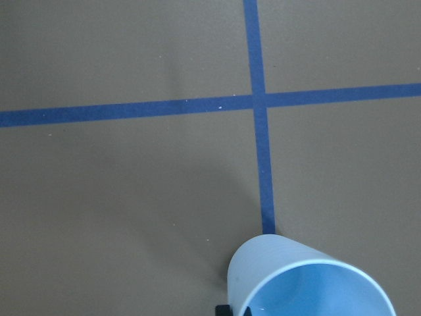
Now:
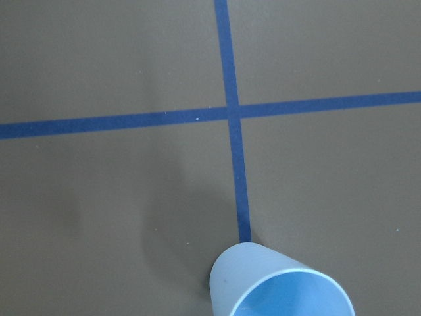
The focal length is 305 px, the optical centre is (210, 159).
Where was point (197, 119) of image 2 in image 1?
[220, 108]
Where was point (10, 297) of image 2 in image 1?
[22, 292]
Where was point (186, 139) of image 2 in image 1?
[208, 129]
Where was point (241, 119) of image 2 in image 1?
[268, 108]
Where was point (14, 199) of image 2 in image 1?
[27, 190]
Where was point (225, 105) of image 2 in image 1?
[250, 93]
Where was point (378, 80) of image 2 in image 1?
[417, 68]
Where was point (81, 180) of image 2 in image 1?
[97, 171]
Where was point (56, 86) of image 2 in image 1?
[71, 70]
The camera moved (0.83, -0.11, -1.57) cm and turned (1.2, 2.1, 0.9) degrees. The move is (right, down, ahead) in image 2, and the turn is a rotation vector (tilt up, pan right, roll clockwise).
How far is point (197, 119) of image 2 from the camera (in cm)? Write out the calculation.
Match in image 1: (220, 108)
Lens distortion: small
Corrected for the turn = (220, 108) rotated by (-1.2, -2.1, -0.9) degrees = (208, 115)
Disparity in x = 208 − 197 = 11 px
Pixels from centre = 208 − 210 = -2 px
Depth = (focal length × move right − pixels from centre × move ahead) ÷ disparity = (305 × 0.83 − (-2) × (-1.57)) ÷ 11 = (253.15 − 3.14) ÷ 11 = 250.01 ÷ 11 = 22.7 cm
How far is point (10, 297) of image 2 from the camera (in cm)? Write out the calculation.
Match in image 1: (22, 292)
Lens distortion: small
Corrected for the turn = (22, 292) rotated by (-1.2, -2.1, -0.9) degrees = (7, 306)
Disparity in y = 306 − 297 = 9 px, too small to triangulate
Depth ≈ 20.8 cm
